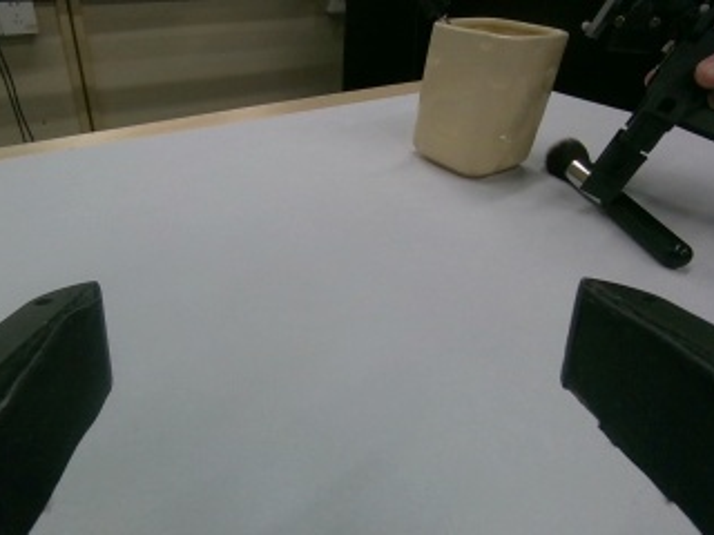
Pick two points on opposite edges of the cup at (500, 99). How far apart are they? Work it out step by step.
Actual span: about 9.7 cm
Edge pixels: (421, 84), (544, 108)
Span in pixels = sqrt((544 - 421)^2 + (108 - 84)^2) = 125 px
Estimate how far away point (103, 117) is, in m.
1.452
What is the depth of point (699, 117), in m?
0.306
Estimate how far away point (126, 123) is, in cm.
150.3
